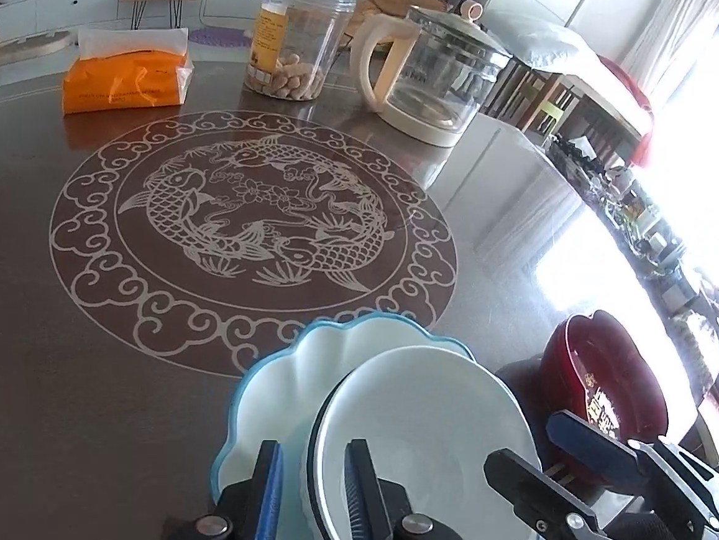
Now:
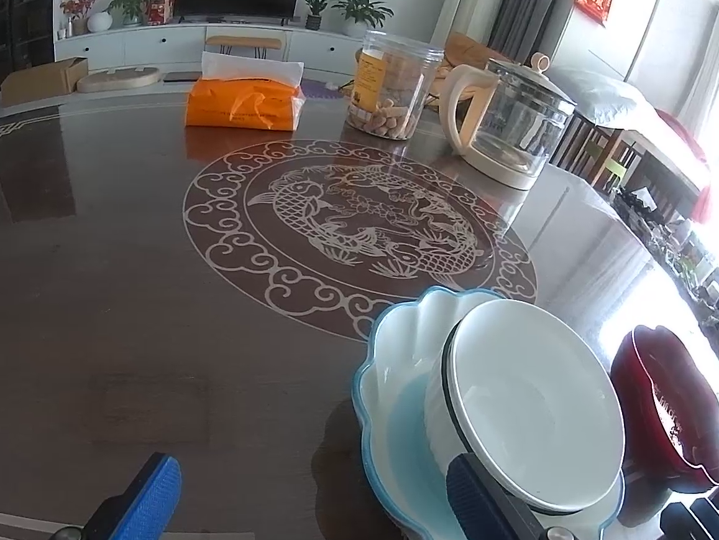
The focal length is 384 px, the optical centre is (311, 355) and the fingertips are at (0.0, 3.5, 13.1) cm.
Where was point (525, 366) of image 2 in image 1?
[424, 412]
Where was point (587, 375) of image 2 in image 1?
[497, 408]
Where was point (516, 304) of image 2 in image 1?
[410, 348]
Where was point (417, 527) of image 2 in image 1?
out of view
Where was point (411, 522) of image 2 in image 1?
out of view
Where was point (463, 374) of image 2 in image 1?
[338, 450]
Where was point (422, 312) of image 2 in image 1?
[300, 360]
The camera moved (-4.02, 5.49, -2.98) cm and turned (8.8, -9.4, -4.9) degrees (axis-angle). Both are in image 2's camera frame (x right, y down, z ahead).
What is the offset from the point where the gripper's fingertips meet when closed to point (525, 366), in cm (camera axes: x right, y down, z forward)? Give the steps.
Same point in image 1: (424, 412)
Lens distortion: large, but it mostly cancels out here
Corrected for the turn = (424, 412) rotated by (-8.8, 9.4, 4.9) degrees = (494, 494)
Disparity in y = 494 − 366 = 128 px
Pixels from centre = 494 − 355 = 139 px
Depth = (focal length × move down − pixels from centre × move ahead) ÷ disparity = (384 × 5.49 − 139 × (-2.98)) ÷ 128 = (2108.16 − (-414.22)) ÷ 128 = 2522.38 ÷ 128 = 19.7 cm
Right of the camera ≈ 12.3 cm
Down from the camera ≈ 0.7 cm
Offset = (right, down, depth) − fingertips = (12.3, 0.7, 19.7) − (0.0, 3.5, 13.1) = (12.3, -2.8, 6.6) cm
If I closed now, would that point be between the fingertips? no
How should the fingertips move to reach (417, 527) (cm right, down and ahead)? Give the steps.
Same point in image 1: out of view, so can't triangulate
Estimated depth ≈ 13.6 cm
Right of the camera ≈ 4.1 cm
Down from the camera ≈ 6.8 cm
Offset = (right, down, depth) − fingertips = (4.1, 6.8, 13.6) − (0.0, 3.5, 13.1) = (4.1, 3.3, 0.5) cm
If I closed now, would that point be between the fingertips? no
